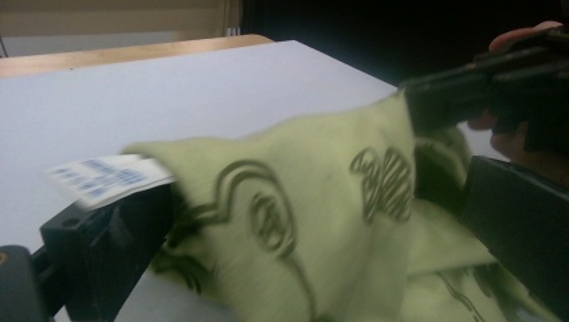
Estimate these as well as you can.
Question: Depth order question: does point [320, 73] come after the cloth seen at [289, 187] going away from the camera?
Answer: Yes

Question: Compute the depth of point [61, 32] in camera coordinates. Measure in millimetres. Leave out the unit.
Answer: 1212

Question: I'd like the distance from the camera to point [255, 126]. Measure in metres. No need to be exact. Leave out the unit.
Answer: 0.31

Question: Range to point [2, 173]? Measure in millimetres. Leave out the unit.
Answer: 196

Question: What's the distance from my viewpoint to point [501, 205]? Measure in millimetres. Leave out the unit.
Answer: 67

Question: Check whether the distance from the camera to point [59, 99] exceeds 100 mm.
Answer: Yes

